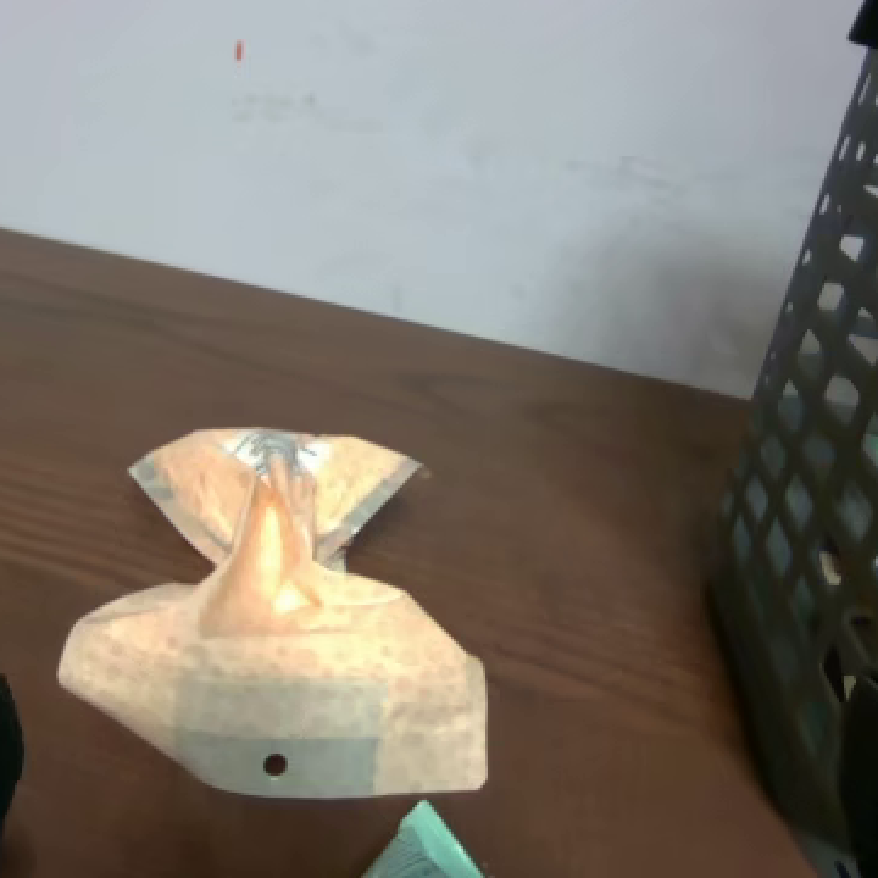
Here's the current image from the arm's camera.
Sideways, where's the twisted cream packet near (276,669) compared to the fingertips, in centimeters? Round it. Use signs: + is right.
-4

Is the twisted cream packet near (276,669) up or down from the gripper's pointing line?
down

